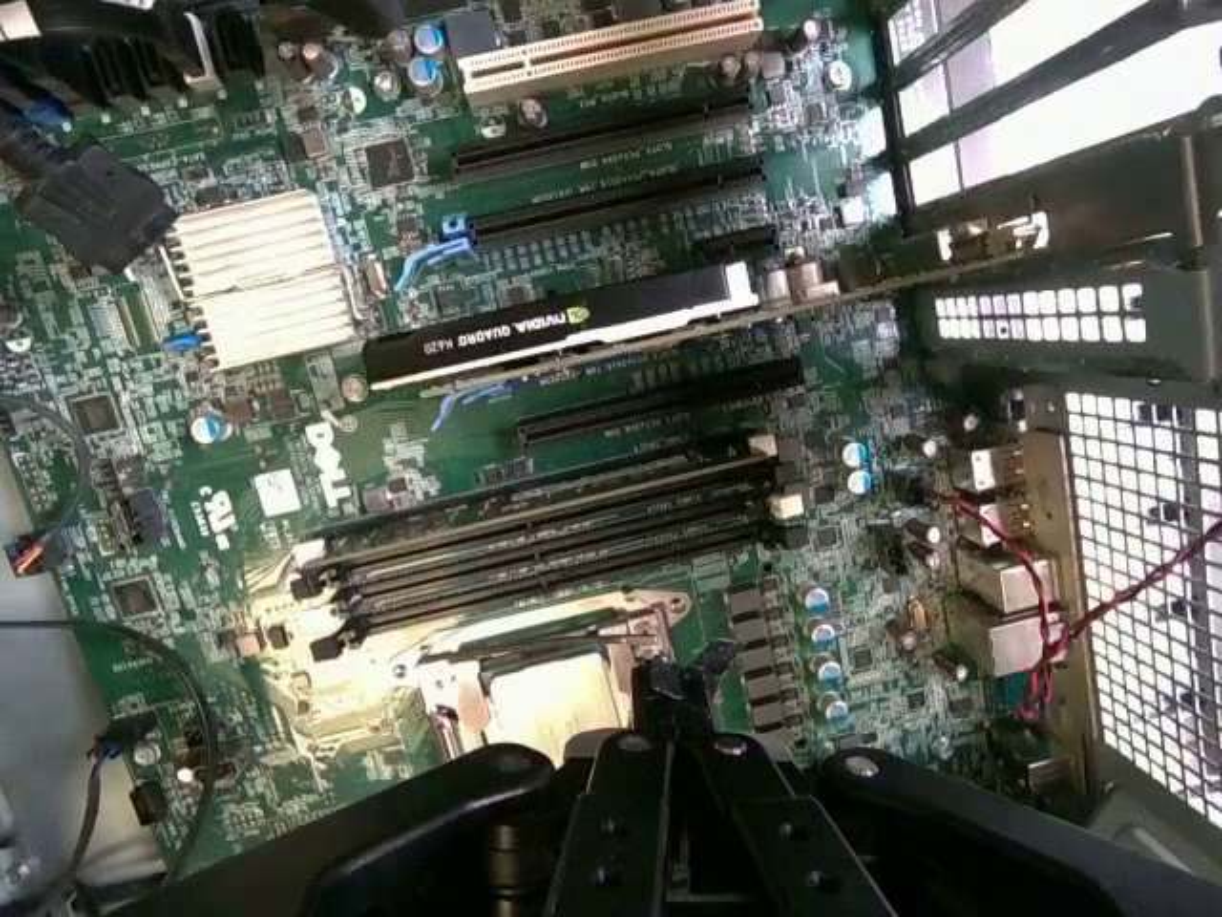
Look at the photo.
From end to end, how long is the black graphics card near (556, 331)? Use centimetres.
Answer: Roughly 8.8 cm.
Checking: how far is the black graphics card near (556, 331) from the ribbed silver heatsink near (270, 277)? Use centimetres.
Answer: Roughly 10.3 cm.
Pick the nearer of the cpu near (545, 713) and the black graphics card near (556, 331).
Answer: The black graphics card.
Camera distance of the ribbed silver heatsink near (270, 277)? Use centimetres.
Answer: Roughly 21.4 cm.
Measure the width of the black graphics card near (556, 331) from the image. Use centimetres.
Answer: Roughly 1.1 cm.
